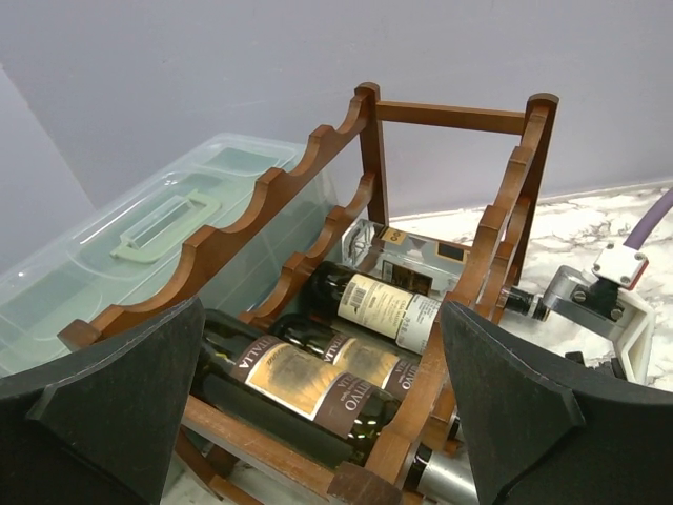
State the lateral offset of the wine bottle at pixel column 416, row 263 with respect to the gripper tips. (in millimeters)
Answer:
Right: 109 mm.
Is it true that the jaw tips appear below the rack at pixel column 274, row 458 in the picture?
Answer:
No.
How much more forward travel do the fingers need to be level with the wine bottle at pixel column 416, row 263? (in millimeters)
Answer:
264 mm.
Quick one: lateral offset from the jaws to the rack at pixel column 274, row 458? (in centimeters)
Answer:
Left: 2.7 cm.
